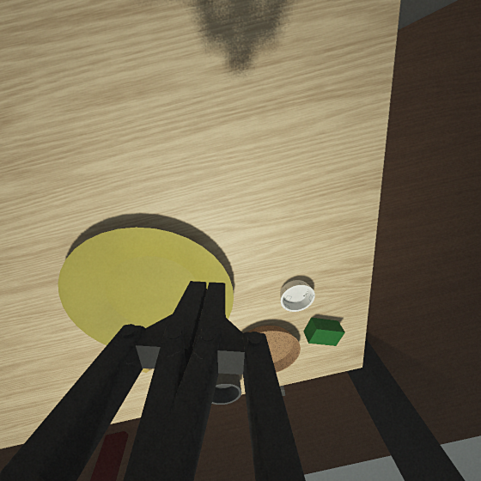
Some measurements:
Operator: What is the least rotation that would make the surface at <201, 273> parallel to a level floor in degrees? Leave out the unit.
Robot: 19
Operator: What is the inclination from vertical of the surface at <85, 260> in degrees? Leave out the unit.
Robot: 71
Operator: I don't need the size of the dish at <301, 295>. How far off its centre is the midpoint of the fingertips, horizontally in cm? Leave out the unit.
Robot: 20
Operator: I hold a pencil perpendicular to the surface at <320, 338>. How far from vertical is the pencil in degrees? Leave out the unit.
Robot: 0
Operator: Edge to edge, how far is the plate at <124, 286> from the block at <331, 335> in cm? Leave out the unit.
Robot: 14
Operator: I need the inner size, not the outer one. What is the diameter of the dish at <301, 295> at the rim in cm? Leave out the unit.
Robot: 5
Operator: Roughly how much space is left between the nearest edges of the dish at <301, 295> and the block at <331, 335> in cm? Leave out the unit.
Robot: 4
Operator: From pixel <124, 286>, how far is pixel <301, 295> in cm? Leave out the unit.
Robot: 26
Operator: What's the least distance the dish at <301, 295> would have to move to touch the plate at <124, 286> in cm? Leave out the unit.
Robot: 7
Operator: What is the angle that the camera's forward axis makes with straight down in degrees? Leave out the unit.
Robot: 29
